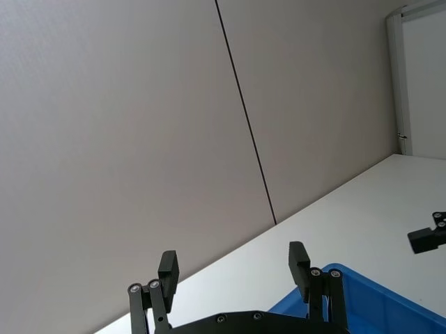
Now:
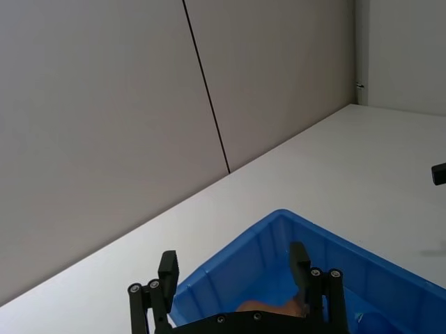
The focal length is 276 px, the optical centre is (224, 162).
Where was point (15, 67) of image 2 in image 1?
[105, 134]
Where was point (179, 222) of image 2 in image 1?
[232, 270]
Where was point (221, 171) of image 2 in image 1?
[269, 221]
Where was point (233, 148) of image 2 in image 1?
[280, 199]
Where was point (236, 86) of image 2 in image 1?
[283, 141]
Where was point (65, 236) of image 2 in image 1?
[129, 281]
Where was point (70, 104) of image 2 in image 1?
[143, 162]
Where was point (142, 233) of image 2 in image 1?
[197, 280]
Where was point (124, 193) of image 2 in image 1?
[181, 241]
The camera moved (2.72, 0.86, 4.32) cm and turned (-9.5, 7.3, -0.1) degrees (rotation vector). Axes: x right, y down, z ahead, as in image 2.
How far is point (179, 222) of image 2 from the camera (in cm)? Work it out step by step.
In image 1: (232, 270)
Lens distortion: small
Without the rotation = (232, 270) rotated by (9.5, -7.3, 0.1) degrees = (197, 220)
Shift in x = 197 − 179 = 18 px
Pixels from centre = 197 − 224 = -27 px
Depth = (focal length × move right − pixels from centre × move ahead) / shift = (276 × 2.72 − (-27) × 4.32) / 18 = (750.72 − (-116.64)) / 18 = 867.36 / 18 = 48.2 cm
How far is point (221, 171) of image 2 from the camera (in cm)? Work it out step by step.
In image 1: (269, 221)
Lens distortion: small
Without the rotation = (269, 221) rotated by (9.5, -7.3, 0.1) degrees = (233, 174)
Shift in x = 233 − 221 = 12 px
Pixels from centre = 233 − 224 = 9 px
Depth = (focal length × move right − pixels from centre × move ahead) / shift = (276 × 2.72 − 9 × 4.32) / 12 = (750.72 − 38.88) / 12 = 711.84 / 12 = 59.3 cm
